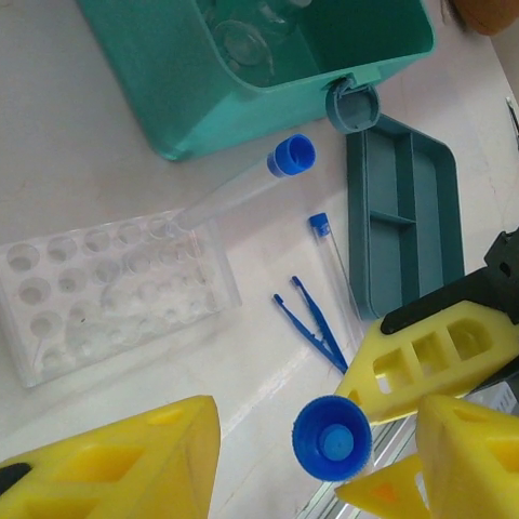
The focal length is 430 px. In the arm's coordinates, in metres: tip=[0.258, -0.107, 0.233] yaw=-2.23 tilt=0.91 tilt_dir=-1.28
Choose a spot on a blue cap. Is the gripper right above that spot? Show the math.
Blue cap: pixel (330, 437)
Going straight down, the gripper lands at: (318, 417)
Error right in the image ≈ 0.000 m
Error up in the image ≈ -0.004 m
Image right, in the arm's axes = (cos(yaw), sin(yaw)) = (cos(-2.23), sin(-2.23)) = (-0.612, -0.790)
Image up, in the arm's axes = (-sin(yaw), cos(yaw)) = (0.790, -0.612)
Move = error right * image right + error up * image up = 0.000 * (-0.612, -0.790) + (-0.004) * (0.790, -0.612) = (-0.003, 0.002) m
Target = tip + move = (0.258, -0.107) + (-0.003, 0.002) = (0.255, -0.105) m
Distance to move = sqrt((-0.003)^2 + 0.002^2) = 0.004 m
Lined up (within 0.02 m)? 0.004 < 0.02, so yes
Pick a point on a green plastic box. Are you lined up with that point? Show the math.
Green plastic box: pixel (194, 108)
Going straight down, the gripper lands at: (318, 417)
Error right in the image ≈ 0.017 m (as if seen from straight overhead; perspective puts the point's pixel left of the landing spot)
Error up in the image ≈ 0.158 m
Image right, in the arm's axes = (cos(yaw), sin(yaw)) = (cos(-2.23), sin(-2.23)) = (-0.612, -0.790)
Image up, in the arm's axes = (-sin(yaw), cos(yaw)) = (0.790, -0.612)
Move = error right * image right + error up * image up = 0.017 * (-0.612, -0.790) + 0.158 * (0.790, -0.612) = (0.114, -0.110) m
Target = tip + move = (0.258, -0.107) + (0.114, -0.110) = (0.372, -0.217) m
Distance to move = sqrt(0.114^2 + (-0.110)^2) = 0.158 m
Lined up (within 0.02 m)? 0.158 >= 0.02, so no
